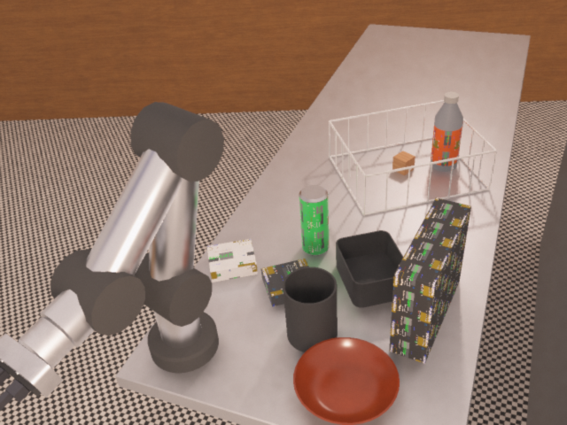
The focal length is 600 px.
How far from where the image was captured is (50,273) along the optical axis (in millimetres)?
2451

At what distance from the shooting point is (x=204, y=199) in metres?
2.795

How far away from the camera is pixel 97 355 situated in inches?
82.22

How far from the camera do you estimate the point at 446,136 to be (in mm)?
1298

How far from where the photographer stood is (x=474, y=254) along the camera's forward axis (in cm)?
112.6

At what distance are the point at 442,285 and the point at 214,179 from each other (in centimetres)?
212.8

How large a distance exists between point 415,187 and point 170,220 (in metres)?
0.661

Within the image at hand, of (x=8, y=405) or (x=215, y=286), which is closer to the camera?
(x=215, y=286)

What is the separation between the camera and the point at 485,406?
6.004 feet

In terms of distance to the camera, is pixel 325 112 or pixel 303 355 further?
pixel 325 112

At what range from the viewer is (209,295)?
3.001 ft

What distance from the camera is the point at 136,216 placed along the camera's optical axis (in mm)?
779

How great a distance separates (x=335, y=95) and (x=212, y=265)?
0.774 metres

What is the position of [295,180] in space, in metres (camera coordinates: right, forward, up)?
(0.027, 1.363, 0.074)

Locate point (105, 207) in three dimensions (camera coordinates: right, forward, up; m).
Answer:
(-0.830, 2.795, 0.023)

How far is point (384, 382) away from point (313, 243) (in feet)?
1.041

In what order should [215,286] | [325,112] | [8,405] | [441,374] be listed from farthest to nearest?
1. [8,405]
2. [325,112]
3. [215,286]
4. [441,374]
